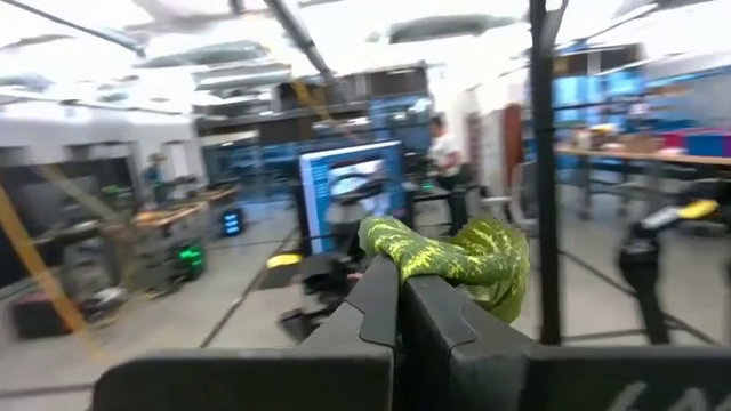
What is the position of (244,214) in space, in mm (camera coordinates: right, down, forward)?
(-2039, 80, 6098)

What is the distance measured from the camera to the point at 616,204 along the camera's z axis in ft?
17.981

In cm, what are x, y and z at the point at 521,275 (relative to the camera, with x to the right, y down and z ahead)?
(4.4, 1.9, 10.5)

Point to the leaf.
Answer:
(456, 254)

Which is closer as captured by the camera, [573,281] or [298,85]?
[573,281]

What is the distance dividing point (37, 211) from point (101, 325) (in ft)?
4.313

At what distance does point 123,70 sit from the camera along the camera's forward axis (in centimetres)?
455.3

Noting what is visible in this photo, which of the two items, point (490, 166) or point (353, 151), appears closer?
point (353, 151)

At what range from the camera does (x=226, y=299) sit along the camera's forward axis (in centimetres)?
401.2

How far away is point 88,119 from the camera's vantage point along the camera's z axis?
185.07 inches

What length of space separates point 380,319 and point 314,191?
54.31 inches

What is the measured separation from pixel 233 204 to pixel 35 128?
8.467 feet

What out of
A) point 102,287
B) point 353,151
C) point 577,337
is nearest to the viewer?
point 353,151

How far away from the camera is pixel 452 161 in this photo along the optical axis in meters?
4.180

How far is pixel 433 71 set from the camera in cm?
534.8

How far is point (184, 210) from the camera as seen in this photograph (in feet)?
16.997

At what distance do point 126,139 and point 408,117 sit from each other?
3940 millimetres

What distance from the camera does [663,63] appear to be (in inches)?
179.87
